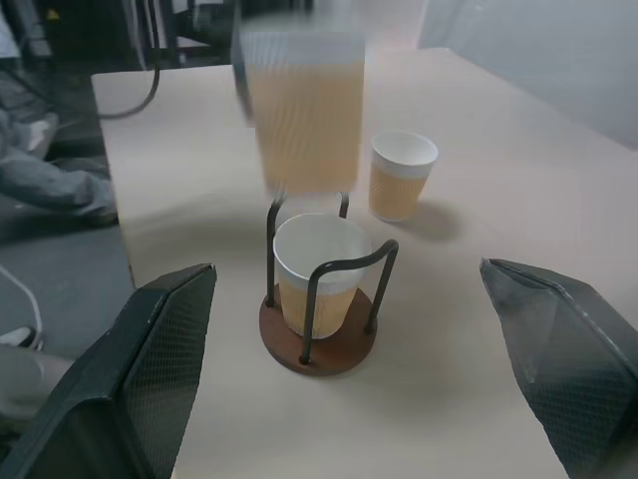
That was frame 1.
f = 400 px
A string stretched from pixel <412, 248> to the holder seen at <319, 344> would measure 16.4 cm.
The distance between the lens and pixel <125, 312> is 7.1 cm.
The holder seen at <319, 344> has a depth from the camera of 32.2 cm.
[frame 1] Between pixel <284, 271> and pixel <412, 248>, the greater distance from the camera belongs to pixel <412, 248>.
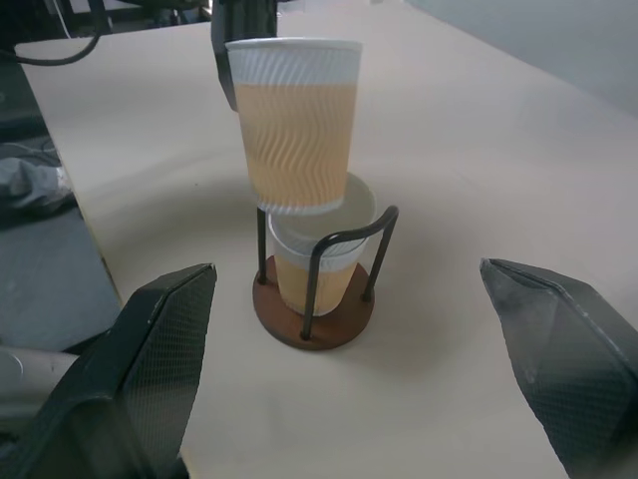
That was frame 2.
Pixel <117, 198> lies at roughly 39.6 cm from the camera.
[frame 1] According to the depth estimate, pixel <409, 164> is 41.7 cm from the camera.
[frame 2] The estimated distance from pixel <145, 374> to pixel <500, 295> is 7.8 cm.
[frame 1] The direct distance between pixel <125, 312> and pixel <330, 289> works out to 19.5 cm.
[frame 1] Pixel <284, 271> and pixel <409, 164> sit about 21.8 cm from each other.
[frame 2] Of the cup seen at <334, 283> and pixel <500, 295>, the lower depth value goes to pixel <500, 295>.
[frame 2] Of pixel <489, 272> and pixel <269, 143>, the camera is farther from pixel <269, 143>.
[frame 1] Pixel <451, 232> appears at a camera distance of 45.2 cm.
